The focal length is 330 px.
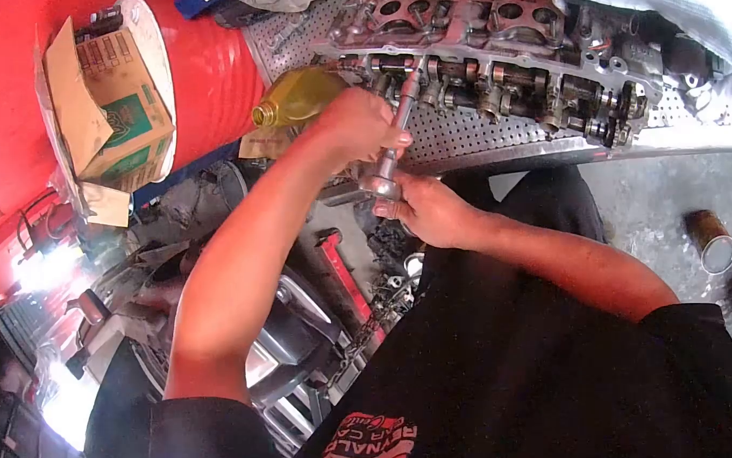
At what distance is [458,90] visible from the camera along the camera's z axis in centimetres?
45.2

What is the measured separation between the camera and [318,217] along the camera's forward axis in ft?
6.064

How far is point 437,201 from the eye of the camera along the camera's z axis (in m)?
0.361

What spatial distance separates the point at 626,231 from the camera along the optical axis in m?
0.992

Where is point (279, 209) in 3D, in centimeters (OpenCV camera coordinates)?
(-7.3, -1.7, 27.3)

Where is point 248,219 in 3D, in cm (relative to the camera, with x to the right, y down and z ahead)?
(-9.8, -0.9, 26.6)

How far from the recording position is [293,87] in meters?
0.529

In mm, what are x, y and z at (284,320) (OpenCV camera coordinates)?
(-355, 385, 1354)

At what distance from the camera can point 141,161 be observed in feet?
2.093

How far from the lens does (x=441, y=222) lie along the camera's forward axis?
360 millimetres

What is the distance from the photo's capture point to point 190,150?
79.5cm

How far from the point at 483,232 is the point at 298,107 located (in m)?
0.377

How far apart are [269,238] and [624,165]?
1.184 meters

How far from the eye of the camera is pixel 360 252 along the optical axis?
5.865ft
